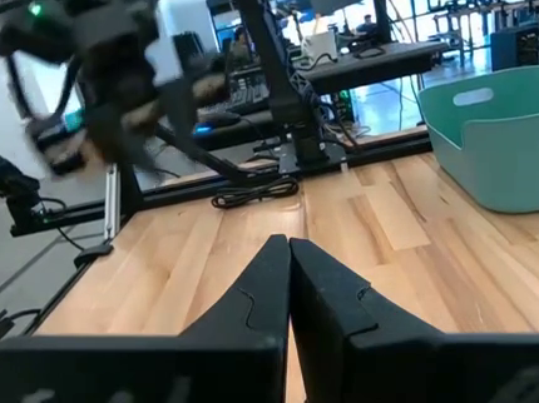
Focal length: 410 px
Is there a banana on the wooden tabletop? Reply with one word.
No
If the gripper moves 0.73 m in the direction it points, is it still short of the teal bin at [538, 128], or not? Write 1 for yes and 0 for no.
0
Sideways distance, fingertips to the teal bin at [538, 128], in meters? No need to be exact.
right 0.27
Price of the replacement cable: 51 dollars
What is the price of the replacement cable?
51 dollars
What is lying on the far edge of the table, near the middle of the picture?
It is a coiled black cable.
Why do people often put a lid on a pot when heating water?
A lid keeps heat and steam in, so the water boils faster.
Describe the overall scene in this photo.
A black gripper points out over a mostly clear wooden tabletop, with a green plastic bin on the right and a blurry dark robot arm at the upper left. Behind the table is a workspace with desks, a keyboard, cables and bright windows.
